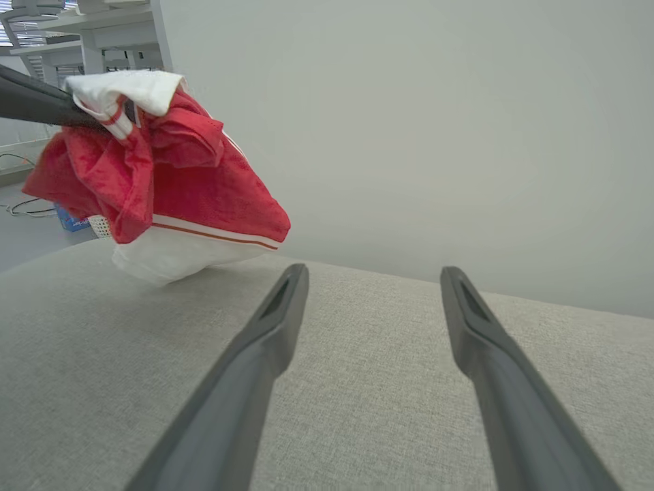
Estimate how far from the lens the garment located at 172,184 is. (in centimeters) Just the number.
29

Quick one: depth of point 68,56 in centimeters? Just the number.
139

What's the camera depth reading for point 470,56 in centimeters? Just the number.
45

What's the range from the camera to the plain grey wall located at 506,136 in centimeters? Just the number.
47

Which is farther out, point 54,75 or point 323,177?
point 54,75

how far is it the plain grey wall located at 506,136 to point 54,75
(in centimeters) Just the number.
190

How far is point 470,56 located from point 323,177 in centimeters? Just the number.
32

